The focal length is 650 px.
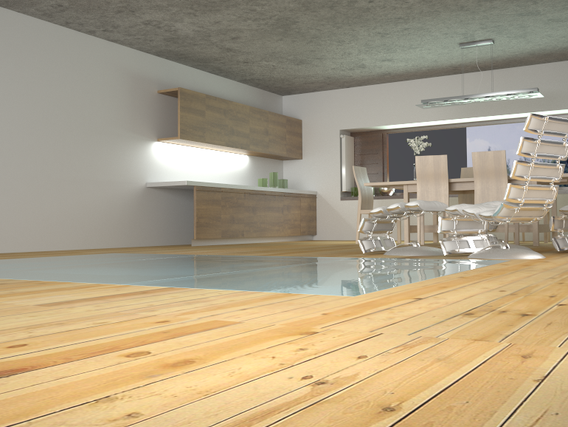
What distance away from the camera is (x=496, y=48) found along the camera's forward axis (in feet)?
26.6

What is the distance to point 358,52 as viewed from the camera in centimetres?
829

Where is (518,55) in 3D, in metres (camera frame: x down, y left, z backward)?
(-2.07, -3.09, -8.47)

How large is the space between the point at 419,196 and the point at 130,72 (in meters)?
3.82

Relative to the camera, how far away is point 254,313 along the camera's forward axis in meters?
1.85

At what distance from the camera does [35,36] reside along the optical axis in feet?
22.7

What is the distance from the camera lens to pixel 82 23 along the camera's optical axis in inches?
280

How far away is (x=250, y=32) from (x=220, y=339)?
646cm

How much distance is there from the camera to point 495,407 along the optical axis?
874 mm

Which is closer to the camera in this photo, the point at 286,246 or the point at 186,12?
the point at 186,12

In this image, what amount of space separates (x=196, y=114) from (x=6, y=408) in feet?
25.7

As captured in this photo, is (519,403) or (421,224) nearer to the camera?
(519,403)

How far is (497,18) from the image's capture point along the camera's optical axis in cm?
693

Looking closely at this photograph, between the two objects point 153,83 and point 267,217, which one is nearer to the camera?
point 153,83

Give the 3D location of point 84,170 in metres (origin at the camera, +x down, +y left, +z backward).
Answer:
(-0.49, 2.25, -7.46)

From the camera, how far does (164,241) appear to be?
8573mm

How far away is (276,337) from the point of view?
4.77 ft

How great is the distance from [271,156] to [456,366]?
9.34 metres

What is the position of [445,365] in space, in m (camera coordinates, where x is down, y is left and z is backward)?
(0.26, -0.28, -1.14)

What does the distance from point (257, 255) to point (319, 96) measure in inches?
228

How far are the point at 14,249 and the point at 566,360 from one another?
639 cm

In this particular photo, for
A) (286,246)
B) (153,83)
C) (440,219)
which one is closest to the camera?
(440,219)

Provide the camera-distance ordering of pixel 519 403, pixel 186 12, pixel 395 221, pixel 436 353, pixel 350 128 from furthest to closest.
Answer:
1. pixel 350 128
2. pixel 186 12
3. pixel 395 221
4. pixel 436 353
5. pixel 519 403
